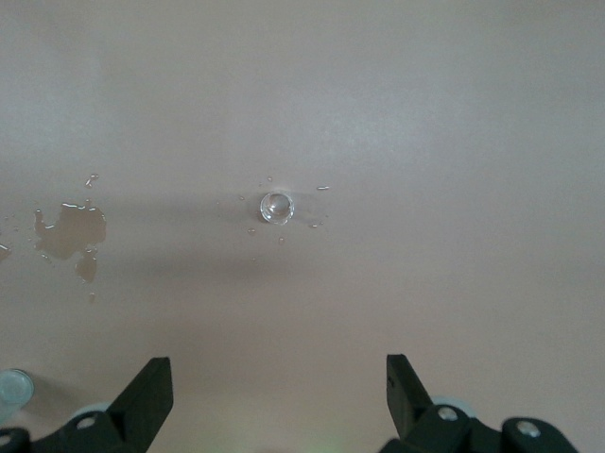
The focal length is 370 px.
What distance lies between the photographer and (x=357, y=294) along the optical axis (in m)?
0.657

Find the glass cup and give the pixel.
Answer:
[275, 207]

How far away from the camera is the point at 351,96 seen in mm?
595

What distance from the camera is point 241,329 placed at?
2.175 feet

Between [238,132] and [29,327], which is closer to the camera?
[238,132]

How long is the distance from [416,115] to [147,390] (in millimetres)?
586

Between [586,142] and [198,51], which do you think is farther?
[586,142]

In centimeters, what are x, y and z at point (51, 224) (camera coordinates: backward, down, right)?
(-61.9, -0.7, -43.3)

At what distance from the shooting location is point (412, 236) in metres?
0.640

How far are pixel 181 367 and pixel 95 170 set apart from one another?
381 millimetres

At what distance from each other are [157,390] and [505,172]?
64.9 cm

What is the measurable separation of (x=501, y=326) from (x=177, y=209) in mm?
621

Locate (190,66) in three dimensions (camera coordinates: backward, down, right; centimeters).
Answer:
(-57.9, -25.8, -18.2)

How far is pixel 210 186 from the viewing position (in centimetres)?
61.5

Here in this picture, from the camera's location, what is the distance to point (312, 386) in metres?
0.687

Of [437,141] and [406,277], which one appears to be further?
[406,277]

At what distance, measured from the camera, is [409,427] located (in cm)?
11.6

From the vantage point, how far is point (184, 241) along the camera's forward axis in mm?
630
